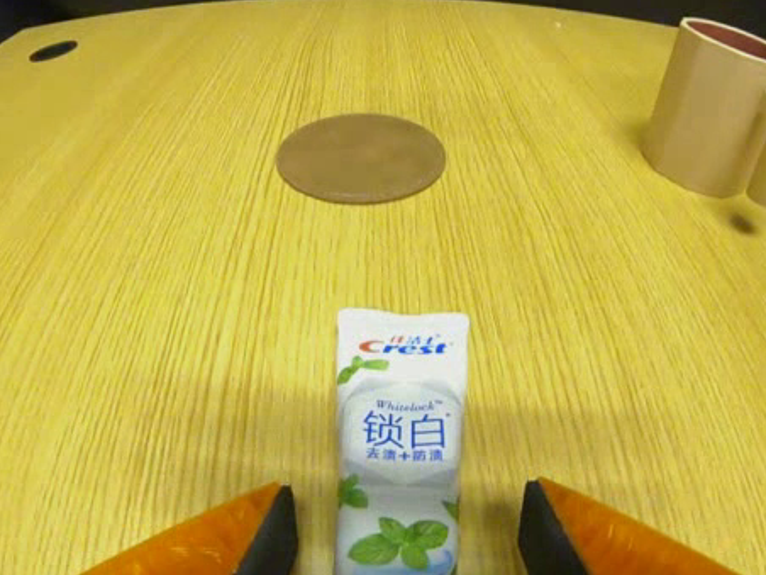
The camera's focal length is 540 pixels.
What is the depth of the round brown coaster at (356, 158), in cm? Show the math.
Real size ≈ 9.4 cm
Edge pixels: (277, 158), (444, 158)
Size in the image = 444 - 277 = 167 px
Distance from the camera = focal length * real size / size in the image = 540 * 9.4 / 167 = 30.4 cm
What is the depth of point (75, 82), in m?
0.379
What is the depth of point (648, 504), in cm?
15.3
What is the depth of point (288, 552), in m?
0.130
